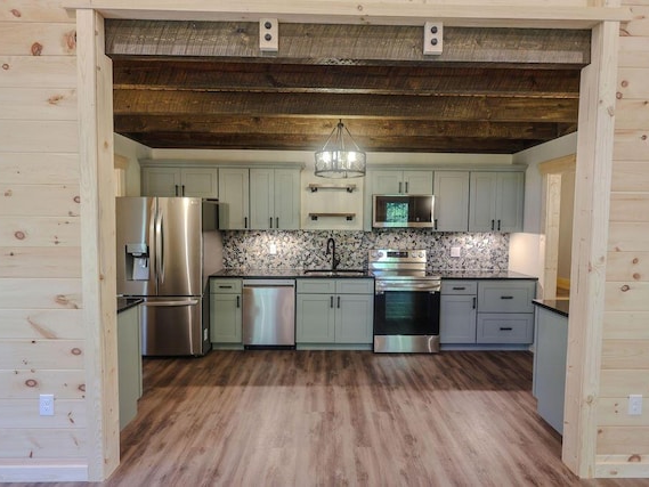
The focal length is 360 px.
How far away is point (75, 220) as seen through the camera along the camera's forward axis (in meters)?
1.94

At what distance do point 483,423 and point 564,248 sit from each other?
5.32 metres

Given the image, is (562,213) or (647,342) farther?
(562,213)

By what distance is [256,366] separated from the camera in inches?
146

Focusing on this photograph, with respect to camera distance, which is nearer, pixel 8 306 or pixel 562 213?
pixel 8 306

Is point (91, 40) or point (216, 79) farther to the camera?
point (216, 79)

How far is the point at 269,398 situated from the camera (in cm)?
301

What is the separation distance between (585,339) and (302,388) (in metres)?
2.17

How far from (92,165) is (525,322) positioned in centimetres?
440

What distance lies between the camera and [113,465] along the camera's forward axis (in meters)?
2.08

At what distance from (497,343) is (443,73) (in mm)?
3141

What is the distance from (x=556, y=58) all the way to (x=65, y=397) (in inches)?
128

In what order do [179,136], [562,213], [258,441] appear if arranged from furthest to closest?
1. [562,213]
2. [179,136]
3. [258,441]

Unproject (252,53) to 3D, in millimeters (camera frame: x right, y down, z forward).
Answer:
(-379, -1010, 1923)

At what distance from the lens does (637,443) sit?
79.5 inches

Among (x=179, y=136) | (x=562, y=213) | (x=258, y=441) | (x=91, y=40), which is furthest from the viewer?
(x=562, y=213)

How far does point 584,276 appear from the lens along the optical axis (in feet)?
6.40

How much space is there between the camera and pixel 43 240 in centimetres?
195

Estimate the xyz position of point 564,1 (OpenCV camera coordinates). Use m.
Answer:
(1.31, -1.32, 1.94)

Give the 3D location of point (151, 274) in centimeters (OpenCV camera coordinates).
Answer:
(-181, 32, 381)

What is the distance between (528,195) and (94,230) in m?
4.43

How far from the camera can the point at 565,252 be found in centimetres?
660

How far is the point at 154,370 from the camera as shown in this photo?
3623 mm
